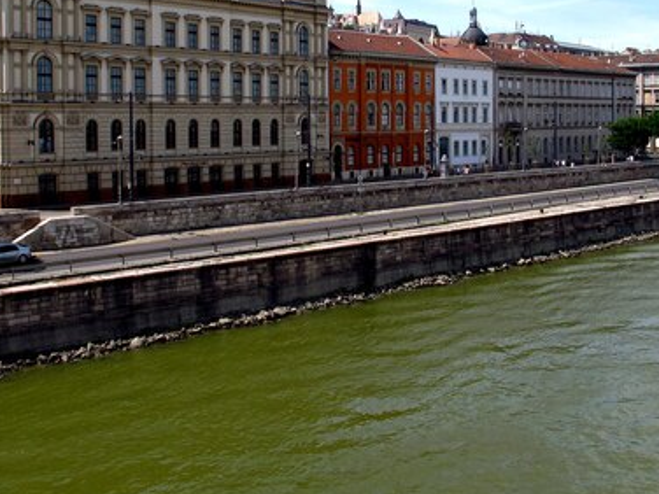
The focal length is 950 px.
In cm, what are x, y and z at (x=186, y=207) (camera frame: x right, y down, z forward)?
(-721, -201, 4796)

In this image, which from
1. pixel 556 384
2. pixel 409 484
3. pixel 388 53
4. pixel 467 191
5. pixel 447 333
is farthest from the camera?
pixel 388 53

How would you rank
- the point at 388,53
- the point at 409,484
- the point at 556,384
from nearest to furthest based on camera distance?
the point at 409,484
the point at 556,384
the point at 388,53

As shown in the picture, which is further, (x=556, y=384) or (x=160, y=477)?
(x=556, y=384)

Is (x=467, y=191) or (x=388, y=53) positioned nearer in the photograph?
(x=467, y=191)

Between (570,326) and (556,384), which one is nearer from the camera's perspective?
(556,384)

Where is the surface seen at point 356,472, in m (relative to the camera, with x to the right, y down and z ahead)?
(0.62, 5.11, 21.87)

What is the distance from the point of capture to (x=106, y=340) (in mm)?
31968

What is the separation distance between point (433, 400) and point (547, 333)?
851 centimetres

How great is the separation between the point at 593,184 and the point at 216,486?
61466 millimetres

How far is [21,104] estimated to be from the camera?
5056 cm

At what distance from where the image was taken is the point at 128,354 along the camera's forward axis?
31549mm

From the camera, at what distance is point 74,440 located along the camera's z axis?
24.0m

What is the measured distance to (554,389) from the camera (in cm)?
2702

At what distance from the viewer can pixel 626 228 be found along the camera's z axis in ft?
188

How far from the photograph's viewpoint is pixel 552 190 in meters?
72.6

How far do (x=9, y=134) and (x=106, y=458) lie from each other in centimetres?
3172

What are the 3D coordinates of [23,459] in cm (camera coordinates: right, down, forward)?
(-724, 503, 2293)

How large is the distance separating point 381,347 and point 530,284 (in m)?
13.2

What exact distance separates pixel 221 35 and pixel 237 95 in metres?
3.98

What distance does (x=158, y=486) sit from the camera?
845 inches

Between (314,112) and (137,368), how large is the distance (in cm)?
4030

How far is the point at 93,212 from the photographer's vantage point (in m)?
44.6
